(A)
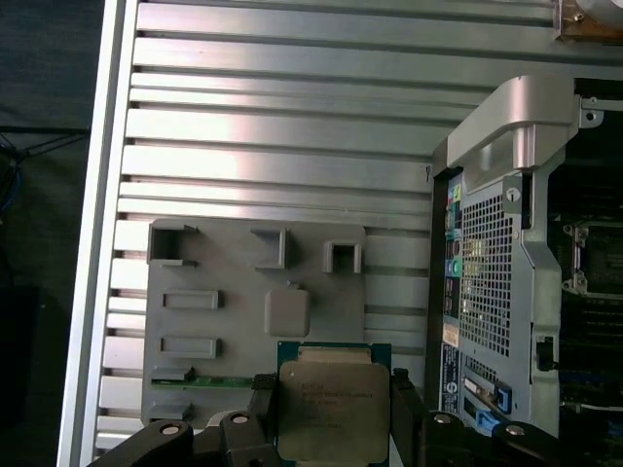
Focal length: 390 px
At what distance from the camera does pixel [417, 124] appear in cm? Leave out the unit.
40.8
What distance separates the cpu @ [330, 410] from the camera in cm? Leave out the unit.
14.7
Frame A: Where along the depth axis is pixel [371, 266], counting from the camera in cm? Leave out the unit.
39.7
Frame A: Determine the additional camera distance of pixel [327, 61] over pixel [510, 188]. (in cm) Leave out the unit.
16.9
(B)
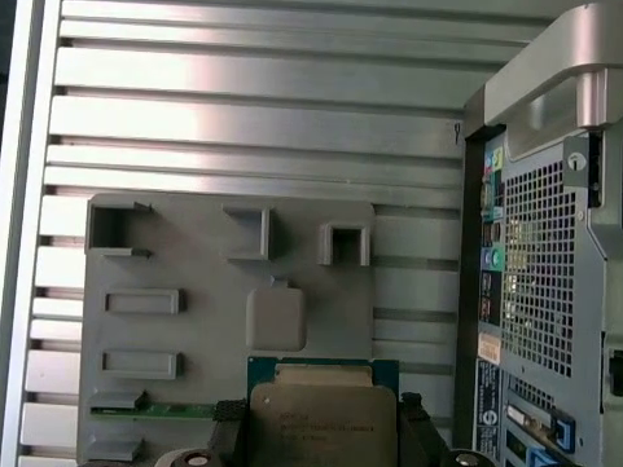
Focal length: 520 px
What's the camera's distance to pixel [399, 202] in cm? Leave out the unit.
40.3
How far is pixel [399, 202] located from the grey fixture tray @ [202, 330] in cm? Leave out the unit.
17.9
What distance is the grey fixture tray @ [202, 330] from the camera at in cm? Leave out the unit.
38.5
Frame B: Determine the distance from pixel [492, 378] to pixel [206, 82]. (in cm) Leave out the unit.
31.3
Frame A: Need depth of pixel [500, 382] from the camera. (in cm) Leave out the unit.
25.7
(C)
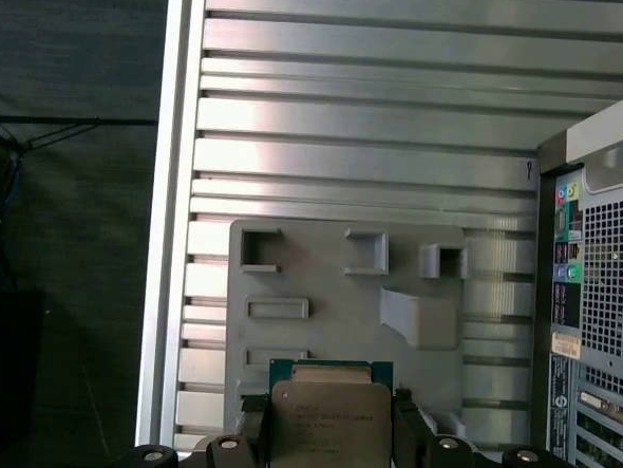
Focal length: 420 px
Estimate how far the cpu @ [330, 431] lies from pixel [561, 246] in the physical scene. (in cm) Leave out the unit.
31.5
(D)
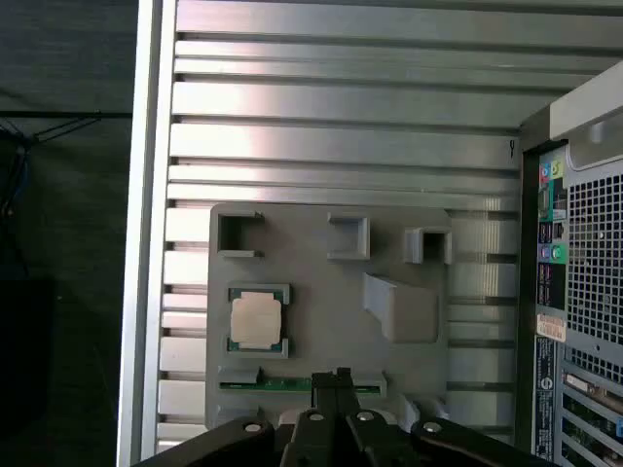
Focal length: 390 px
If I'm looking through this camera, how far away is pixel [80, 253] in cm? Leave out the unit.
122.4
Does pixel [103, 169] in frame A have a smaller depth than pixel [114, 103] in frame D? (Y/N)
Y.
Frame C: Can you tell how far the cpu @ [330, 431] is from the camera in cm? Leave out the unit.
14.6
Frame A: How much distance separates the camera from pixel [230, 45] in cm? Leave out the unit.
41.6
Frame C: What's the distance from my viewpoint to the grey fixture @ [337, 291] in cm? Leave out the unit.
38.7
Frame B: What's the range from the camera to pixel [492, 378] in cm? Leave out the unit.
38.2
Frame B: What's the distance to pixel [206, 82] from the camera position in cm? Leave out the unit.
40.1
